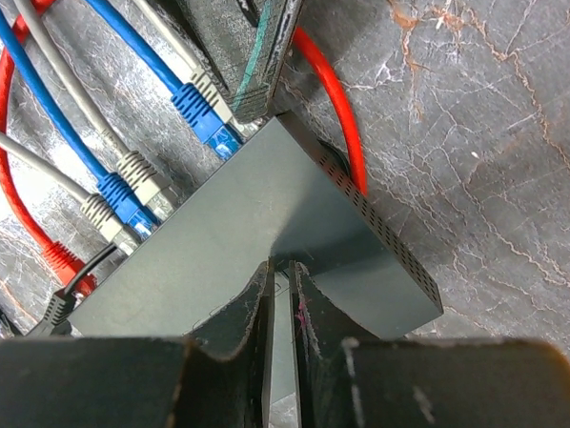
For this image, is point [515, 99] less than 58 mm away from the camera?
No

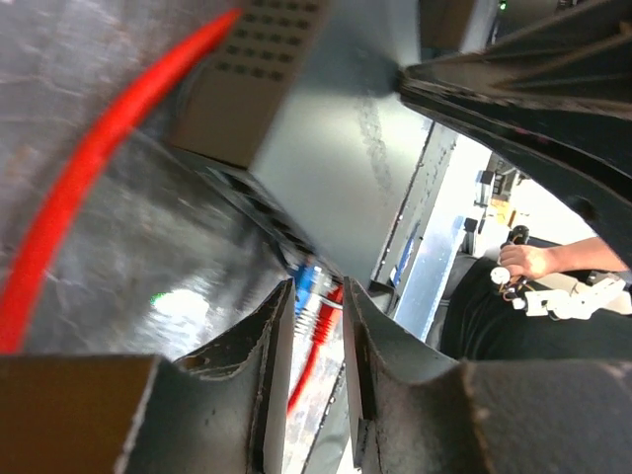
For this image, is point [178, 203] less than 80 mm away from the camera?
No

